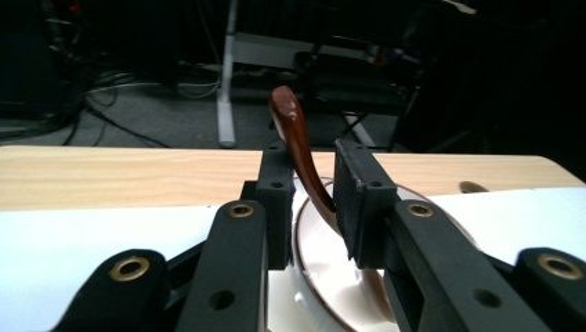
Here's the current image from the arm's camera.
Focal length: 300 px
- Could you check if the surface at (96, 209) is closer to the camera than 16 cm? (yes/no)
- No
- Distance of the surface at (62, 154) from the lens? I need it in centimeters.
- Around 29.0 cm.
- Distance, the surface at (73, 64) to the surface at (248, 163)? I need it in centimeters.
- Roughly 144.9 cm in a straight line.
